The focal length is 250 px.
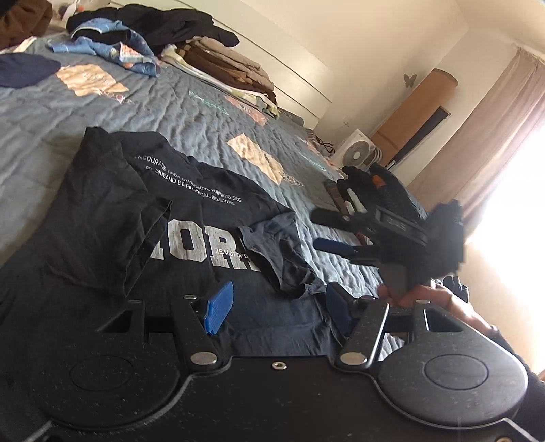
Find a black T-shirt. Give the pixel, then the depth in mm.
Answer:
(191, 217), 348 mm

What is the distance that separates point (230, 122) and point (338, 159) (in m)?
1.193

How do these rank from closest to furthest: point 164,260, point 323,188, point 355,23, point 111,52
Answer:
1. point 164,260
2. point 111,52
3. point 323,188
4. point 355,23

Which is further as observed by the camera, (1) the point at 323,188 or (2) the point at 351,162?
(2) the point at 351,162

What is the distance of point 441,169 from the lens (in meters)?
1.544

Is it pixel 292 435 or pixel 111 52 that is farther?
pixel 111 52

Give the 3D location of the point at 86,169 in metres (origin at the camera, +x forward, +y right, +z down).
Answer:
(0.221, -0.216, -0.061)

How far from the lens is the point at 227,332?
253 mm

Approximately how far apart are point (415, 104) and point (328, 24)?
970mm

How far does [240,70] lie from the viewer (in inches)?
43.15

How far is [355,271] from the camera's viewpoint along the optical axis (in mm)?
589

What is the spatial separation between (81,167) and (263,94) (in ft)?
4.226

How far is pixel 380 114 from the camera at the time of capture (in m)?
2.013

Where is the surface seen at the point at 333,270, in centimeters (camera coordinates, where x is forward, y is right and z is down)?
(52.6, 11.7, 9.9)

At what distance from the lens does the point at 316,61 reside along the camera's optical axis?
151.6cm

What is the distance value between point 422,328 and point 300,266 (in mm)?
362

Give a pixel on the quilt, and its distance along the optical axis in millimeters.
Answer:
(191, 112), 655 millimeters

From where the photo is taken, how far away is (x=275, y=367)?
6.0cm

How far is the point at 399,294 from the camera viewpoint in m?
0.254
